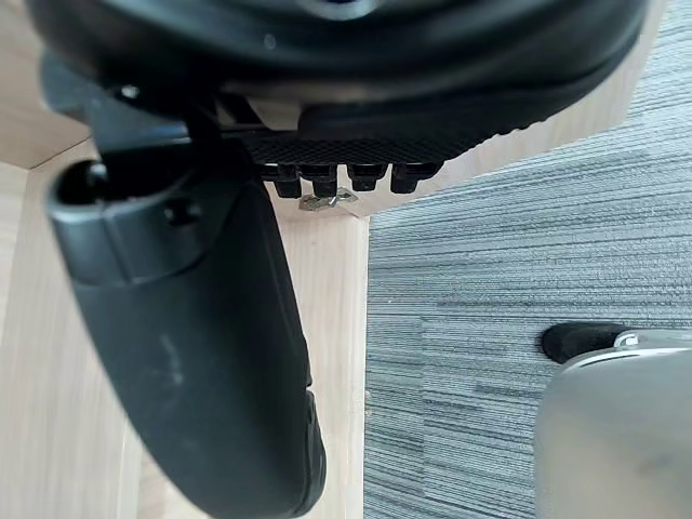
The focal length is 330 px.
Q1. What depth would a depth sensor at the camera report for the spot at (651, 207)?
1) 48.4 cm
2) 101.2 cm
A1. 1

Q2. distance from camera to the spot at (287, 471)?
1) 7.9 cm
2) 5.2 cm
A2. 1

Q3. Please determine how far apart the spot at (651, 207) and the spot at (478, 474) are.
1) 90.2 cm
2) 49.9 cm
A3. 2

